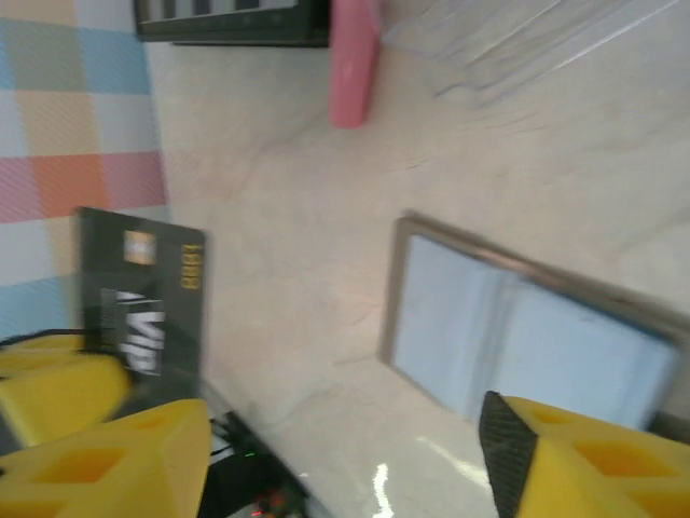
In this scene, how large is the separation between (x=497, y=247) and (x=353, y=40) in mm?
136

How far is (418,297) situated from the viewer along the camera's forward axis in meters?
0.25

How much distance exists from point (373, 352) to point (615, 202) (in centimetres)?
19.0

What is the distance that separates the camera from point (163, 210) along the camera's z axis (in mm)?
707

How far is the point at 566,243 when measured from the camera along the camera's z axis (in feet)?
0.60

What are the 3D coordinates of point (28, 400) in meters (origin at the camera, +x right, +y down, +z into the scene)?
(-0.105, 0.047, 0.142)

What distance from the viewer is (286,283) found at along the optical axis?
1.305 feet

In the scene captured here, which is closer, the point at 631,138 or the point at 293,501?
the point at 631,138

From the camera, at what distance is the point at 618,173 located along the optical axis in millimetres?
163

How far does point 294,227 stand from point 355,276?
8.4 centimetres

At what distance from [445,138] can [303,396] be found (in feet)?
0.95

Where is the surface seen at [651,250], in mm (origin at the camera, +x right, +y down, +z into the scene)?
(118, -4, 159)

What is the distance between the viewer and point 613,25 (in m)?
0.15

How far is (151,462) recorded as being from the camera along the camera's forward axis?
6.9 cm

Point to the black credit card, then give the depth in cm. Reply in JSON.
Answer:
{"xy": [146, 307], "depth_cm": 15.1}

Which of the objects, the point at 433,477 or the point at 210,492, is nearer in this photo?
the point at 433,477

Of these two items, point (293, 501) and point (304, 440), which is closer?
point (304, 440)

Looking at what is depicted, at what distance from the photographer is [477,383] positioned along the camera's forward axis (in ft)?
0.73
